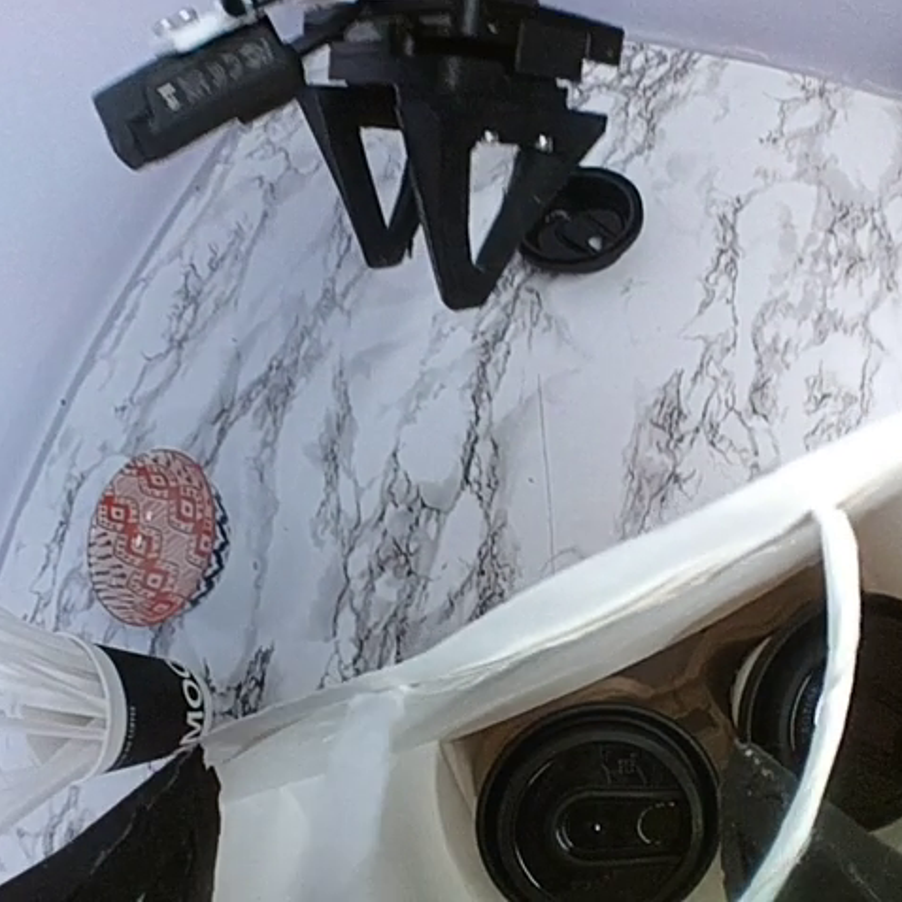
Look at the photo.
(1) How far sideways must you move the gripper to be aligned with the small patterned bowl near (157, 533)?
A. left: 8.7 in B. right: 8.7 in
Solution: A
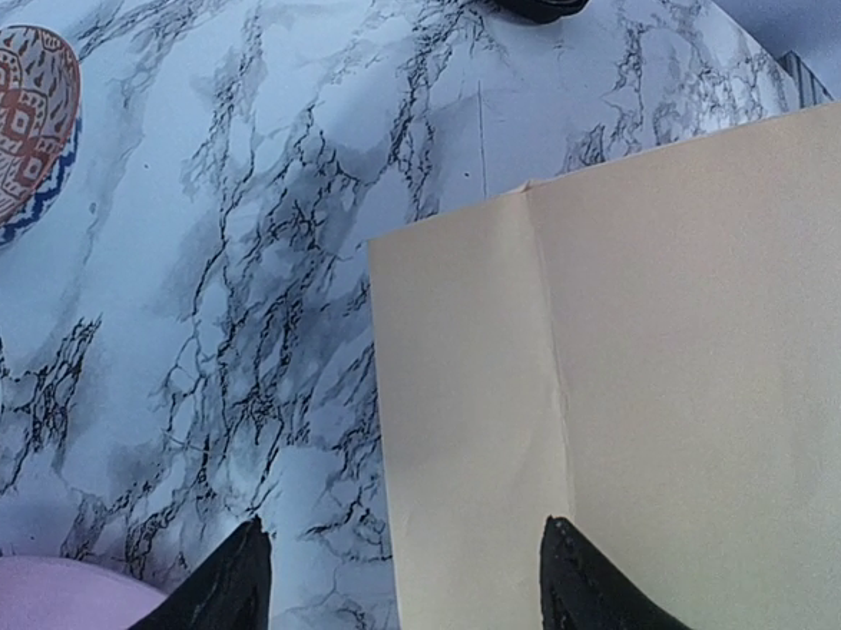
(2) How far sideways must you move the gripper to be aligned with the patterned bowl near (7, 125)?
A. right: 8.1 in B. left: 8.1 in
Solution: B
